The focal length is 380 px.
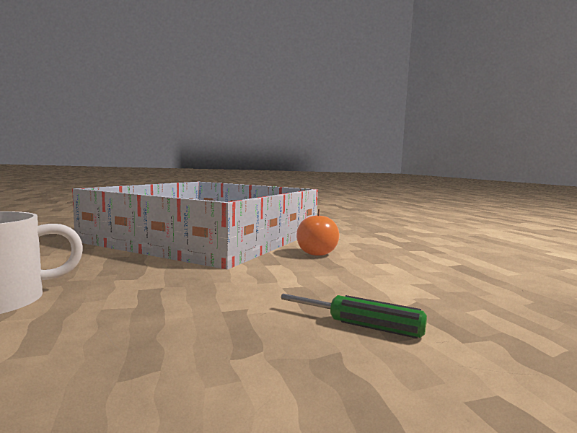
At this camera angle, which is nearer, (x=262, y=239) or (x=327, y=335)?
(x=327, y=335)

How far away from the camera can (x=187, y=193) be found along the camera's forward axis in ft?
2.67

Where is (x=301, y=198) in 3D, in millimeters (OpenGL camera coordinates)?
(24, 31, -665)

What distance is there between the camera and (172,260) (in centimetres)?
50.4

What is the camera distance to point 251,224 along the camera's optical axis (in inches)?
20.29

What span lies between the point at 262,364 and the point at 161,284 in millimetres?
196

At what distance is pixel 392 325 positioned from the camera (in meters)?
0.30

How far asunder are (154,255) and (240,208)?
14.5 centimetres

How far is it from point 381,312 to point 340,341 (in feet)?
0.14

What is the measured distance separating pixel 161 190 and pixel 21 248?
420 mm

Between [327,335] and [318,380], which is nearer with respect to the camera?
[318,380]

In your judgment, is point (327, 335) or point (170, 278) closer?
point (327, 335)

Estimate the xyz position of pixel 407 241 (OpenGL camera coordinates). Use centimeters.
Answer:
(21.5, -4.5, -68.2)

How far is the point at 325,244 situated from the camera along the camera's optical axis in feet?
1.75

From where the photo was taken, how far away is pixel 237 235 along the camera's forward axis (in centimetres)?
48.7

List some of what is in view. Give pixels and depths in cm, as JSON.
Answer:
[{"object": "bin", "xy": [192, 219], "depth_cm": 48.7}, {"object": "screwdriver", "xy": [371, 314], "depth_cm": 30.8}, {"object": "mug", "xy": [26, 258], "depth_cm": 33.9}]

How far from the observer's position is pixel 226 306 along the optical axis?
355 millimetres

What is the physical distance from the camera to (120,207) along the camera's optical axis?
542mm
